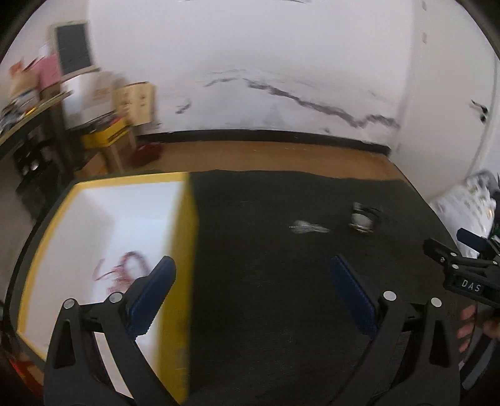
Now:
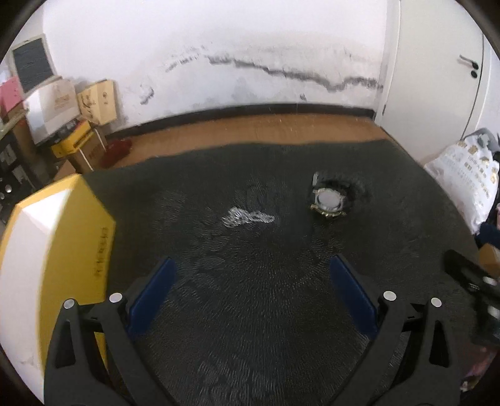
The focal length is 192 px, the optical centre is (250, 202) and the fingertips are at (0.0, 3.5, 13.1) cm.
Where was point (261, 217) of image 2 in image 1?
[318, 229]
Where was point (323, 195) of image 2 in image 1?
[359, 217]
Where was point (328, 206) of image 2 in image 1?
[362, 225]
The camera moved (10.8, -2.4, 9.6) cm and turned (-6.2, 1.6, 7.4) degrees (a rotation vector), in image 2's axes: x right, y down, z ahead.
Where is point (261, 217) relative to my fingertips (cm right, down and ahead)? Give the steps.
Match in image 1: (318, 229)
Lens distortion: too large to triangulate
Depth ≈ 25.3 cm
Right of the camera = (x - centre x) * depth / focal length = (261 - 250) * 25.3 / 192 = 1.4 cm
Down from the camera = (y - centre y) * depth / focal length = (217 - 202) * 25.3 / 192 = 2.0 cm
From the fingertips = (right, down, depth) - fingertips = (1.4, 2.0, 25.3) - (0.0, 3.5, 13.1) = (1.4, -1.5, 12.2) cm
Between the fingers? no
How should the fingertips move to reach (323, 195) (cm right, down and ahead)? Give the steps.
Match in image 1: (359, 217)
Lens distortion: too large to triangulate
Depth ≈ 25.3 cm
Right of the camera ≈ 10.1 cm
Down from the camera ≈ -0.9 cm
From the fingertips = (right, down, depth) - fingertips = (10.1, -0.9, 25.3) - (0.0, 3.5, 13.1) = (10.1, -4.4, 12.2) cm
Between the fingers? no
